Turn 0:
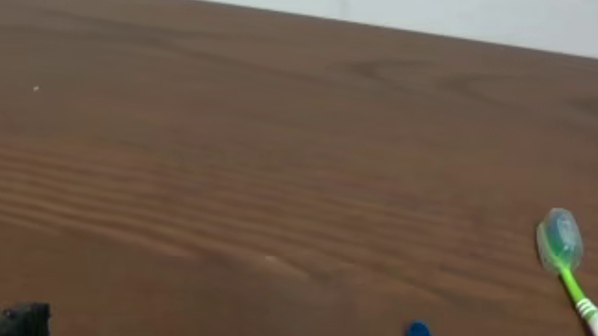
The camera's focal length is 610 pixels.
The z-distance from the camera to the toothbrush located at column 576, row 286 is 32.6 cm.
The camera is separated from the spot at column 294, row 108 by 46.8 cm.
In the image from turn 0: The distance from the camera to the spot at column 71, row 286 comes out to 31.7 cm.
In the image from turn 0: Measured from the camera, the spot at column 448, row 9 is 58.5 cm away.
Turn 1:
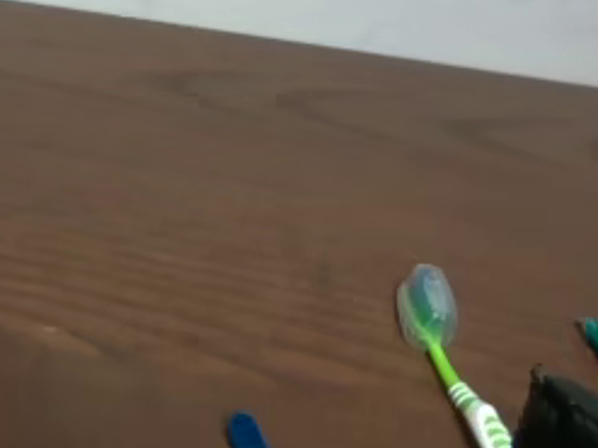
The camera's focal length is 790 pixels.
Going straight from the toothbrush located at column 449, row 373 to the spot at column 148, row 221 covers 15.6 cm.
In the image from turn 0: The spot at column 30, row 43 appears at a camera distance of 52.0 cm.
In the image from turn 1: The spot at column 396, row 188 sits 47.7 cm from the camera.
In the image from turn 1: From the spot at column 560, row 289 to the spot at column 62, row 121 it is 28.4 cm.
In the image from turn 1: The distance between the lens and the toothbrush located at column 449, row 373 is 35.1 cm.
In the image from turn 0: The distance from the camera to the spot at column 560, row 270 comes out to 33.8 cm.
